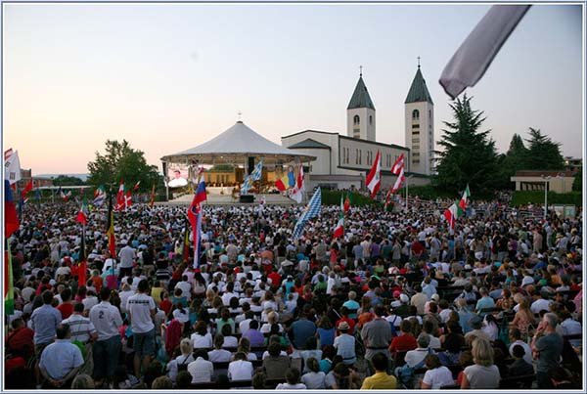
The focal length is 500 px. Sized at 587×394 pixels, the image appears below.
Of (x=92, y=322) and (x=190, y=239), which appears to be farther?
(x=190, y=239)

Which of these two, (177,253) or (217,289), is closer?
(217,289)

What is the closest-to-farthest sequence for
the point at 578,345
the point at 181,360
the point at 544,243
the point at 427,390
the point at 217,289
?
the point at 427,390 → the point at 181,360 → the point at 578,345 → the point at 217,289 → the point at 544,243

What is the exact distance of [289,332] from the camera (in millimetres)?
6777

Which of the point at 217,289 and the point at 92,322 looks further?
the point at 217,289

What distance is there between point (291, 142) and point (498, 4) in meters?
61.7

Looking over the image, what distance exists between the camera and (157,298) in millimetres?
8180

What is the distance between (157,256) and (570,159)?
49.4m

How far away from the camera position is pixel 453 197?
143 feet

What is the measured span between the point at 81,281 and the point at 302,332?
4676 mm

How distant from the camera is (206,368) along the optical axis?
525 cm

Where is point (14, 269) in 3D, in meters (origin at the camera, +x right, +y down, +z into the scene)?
(-5.81, 1.51, 10.34)

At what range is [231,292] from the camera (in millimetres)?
8312

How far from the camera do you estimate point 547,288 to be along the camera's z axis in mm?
8648

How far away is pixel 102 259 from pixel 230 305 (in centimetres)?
579

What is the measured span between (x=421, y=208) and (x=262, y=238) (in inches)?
786

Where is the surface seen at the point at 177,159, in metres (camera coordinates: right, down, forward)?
(-10.51, -3.37, 45.03)

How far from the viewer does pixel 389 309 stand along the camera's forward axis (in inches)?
311

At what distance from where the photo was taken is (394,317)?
23.7 ft

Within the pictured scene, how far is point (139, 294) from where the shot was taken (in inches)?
259

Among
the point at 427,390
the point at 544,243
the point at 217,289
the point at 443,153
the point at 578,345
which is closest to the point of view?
the point at 427,390

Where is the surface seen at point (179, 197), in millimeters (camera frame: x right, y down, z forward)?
(-10714, 92, 46688)

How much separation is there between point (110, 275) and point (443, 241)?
9425 mm
